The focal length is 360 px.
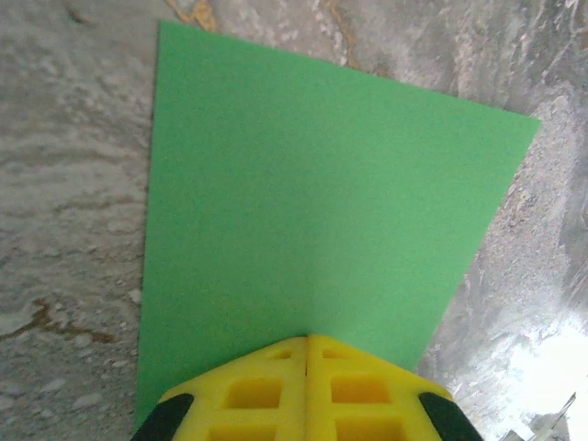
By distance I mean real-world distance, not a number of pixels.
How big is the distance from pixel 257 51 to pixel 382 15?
24mm

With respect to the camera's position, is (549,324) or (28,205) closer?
(28,205)

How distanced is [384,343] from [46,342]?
90mm

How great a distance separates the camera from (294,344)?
83mm

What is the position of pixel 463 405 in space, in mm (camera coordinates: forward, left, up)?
(214, -99, -111)

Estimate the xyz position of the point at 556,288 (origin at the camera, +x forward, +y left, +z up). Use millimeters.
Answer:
(205, -148, -39)

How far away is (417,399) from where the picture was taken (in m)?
0.060

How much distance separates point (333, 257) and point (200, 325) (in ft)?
0.102

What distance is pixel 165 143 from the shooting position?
0.051 m

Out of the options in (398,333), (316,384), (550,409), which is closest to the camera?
(316,384)

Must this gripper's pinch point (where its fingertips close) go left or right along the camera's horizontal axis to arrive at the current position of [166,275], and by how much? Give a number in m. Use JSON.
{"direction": "left", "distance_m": 0.024}

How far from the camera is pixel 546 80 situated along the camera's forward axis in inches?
3.83

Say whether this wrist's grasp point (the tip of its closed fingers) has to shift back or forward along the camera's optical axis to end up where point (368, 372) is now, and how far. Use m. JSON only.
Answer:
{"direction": "back", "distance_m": 0.023}

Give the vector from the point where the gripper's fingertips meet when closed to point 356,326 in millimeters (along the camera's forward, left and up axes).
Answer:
(7, -15, 6)

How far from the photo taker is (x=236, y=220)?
0.063 m

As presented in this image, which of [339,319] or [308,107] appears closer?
[308,107]

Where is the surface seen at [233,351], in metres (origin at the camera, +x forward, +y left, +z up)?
(0.079, 0.014, -0.029)

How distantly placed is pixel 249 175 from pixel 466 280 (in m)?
0.102

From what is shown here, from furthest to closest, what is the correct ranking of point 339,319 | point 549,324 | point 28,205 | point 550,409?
point 550,409 → point 549,324 → point 339,319 → point 28,205

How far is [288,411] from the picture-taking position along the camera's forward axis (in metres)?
0.058

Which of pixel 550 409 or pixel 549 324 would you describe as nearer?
pixel 549 324

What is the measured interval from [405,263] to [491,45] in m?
0.055

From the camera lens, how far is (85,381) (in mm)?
62

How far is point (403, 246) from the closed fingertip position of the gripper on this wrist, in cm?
3.8

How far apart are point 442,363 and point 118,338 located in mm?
142

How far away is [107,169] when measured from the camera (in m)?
0.048

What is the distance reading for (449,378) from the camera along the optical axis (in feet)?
0.571
